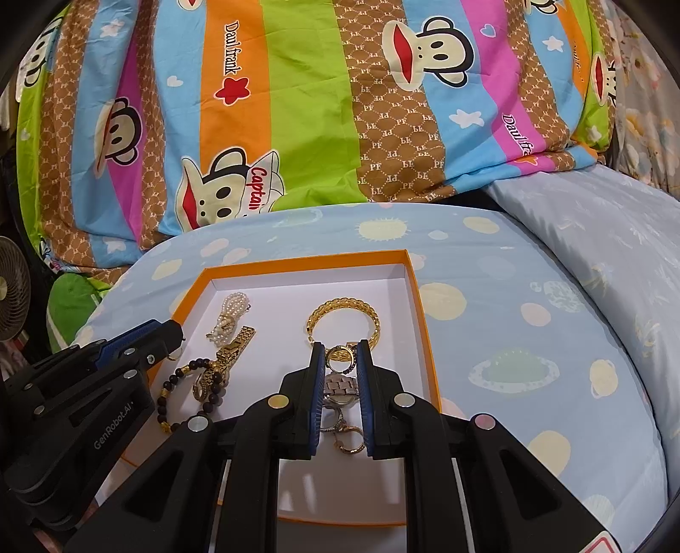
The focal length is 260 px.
From the viewpoint of this photo, the blue planet-print cushion at 531,340 is 17 centimeters away.
The range from the camera to the silver watch at 340,389 is 15 centimeters.
Along the camera's viewing axis, the spot at pixel 382,169 is 38 centimeters out.
